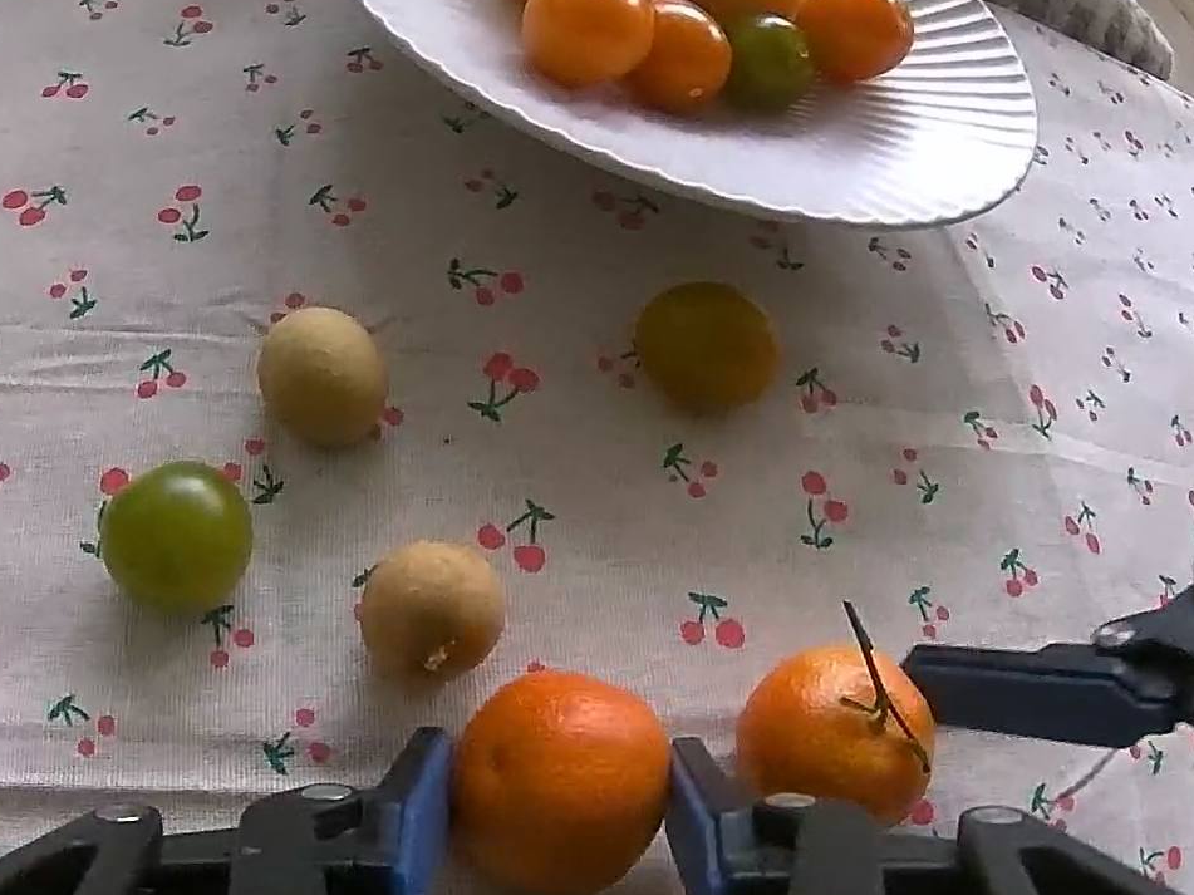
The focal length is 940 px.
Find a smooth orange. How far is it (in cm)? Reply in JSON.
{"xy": [560, 771], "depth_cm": 13.8}
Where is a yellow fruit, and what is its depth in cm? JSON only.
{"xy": [707, 347], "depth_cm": 19.6}
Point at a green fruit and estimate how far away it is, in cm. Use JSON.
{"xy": [177, 527], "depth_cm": 15.2}
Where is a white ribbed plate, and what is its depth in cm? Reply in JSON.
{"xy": [930, 142], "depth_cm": 22.9}
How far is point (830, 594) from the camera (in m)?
0.200
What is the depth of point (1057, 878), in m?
0.081
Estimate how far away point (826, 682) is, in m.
0.161
